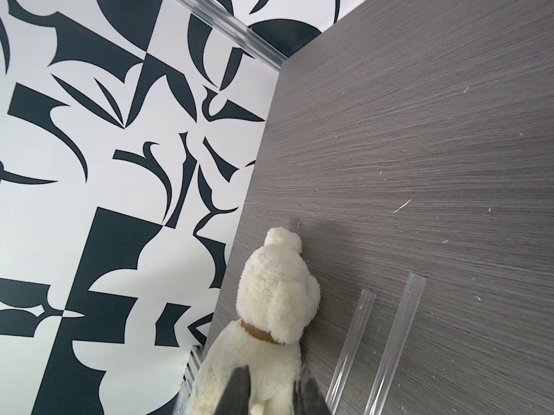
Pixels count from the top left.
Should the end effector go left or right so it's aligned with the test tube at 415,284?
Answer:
Right
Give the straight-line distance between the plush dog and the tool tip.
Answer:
8.5 in
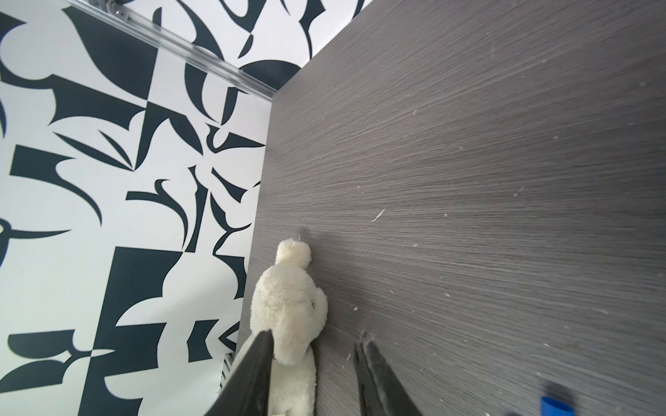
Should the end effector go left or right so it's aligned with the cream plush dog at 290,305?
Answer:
Left
